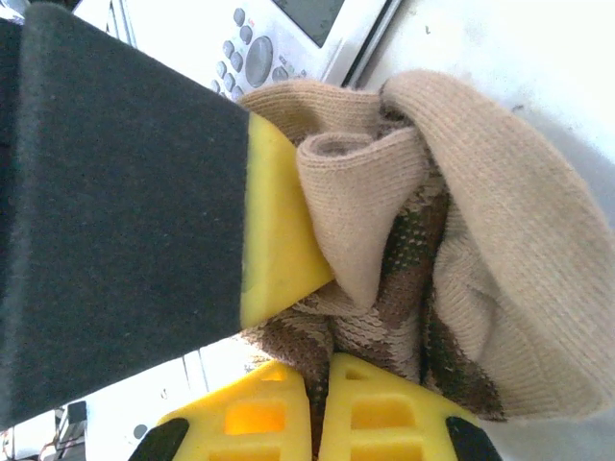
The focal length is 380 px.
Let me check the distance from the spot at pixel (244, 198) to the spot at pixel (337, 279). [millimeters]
26
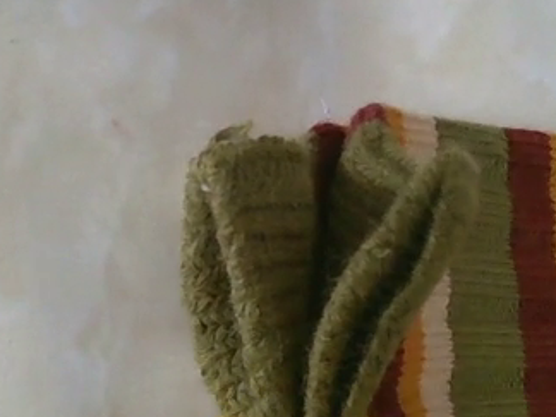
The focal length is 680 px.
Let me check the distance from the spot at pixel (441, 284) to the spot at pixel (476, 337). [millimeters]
12
